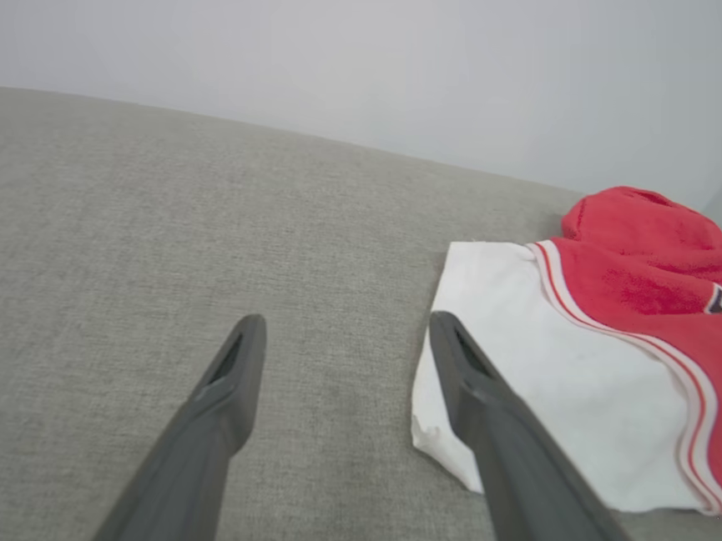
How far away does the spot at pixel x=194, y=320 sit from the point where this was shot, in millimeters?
Approx. 181 millimeters.
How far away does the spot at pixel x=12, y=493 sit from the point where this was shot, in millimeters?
Approx. 122 millimeters.
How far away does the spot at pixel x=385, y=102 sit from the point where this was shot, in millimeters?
Approx. 493 millimeters.
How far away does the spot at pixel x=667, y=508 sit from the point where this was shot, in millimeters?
Approx. 169 millimeters.
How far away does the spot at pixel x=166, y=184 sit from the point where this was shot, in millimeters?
Approx. 255 millimeters.
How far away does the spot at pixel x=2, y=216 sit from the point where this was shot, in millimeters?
Approx. 205 millimeters.
